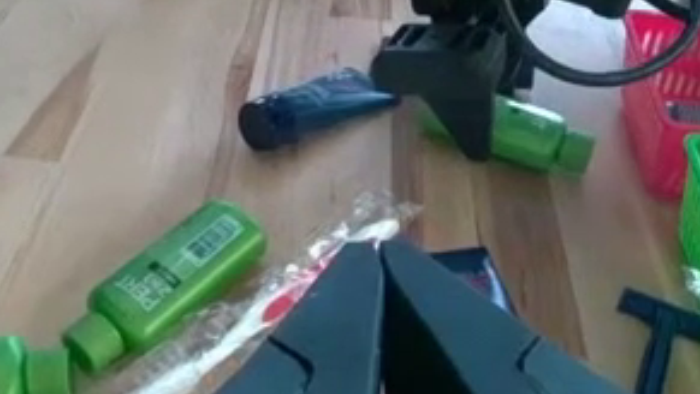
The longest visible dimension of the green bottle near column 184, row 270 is ninety-eight millimetres.
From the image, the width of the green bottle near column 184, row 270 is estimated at thirty-five millimetres.
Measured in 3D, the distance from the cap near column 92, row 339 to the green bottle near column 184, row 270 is forty-eight millimetres.
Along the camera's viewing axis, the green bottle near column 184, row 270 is three hundred thirty-nine millimetres out.
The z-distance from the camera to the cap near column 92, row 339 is three hundred thirteen millimetres.
